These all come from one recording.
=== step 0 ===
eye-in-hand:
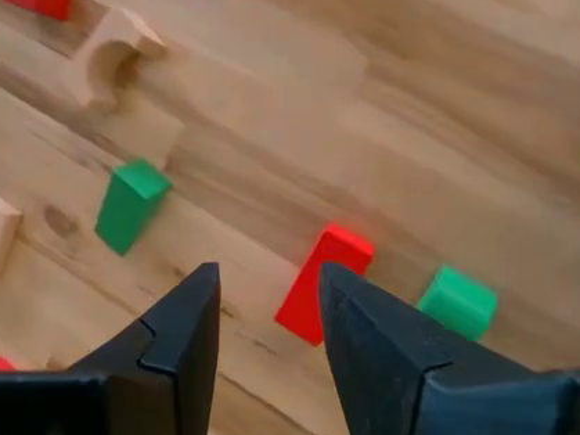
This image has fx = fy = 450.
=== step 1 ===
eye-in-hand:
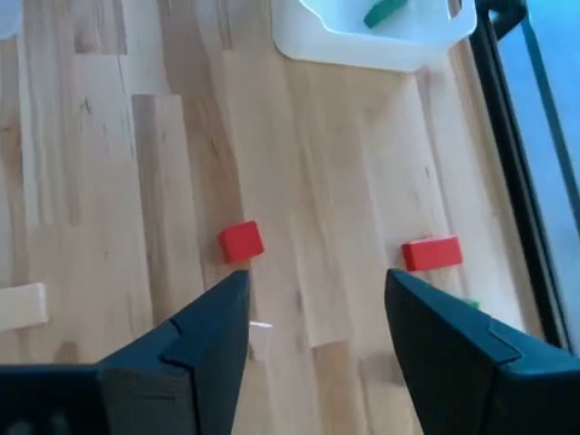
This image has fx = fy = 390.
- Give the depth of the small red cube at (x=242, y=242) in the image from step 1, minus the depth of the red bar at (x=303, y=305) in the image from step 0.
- 77 millimeters
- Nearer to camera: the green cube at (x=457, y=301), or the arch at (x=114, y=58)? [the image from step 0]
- the green cube
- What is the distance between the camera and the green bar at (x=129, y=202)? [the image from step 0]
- 291 millimeters
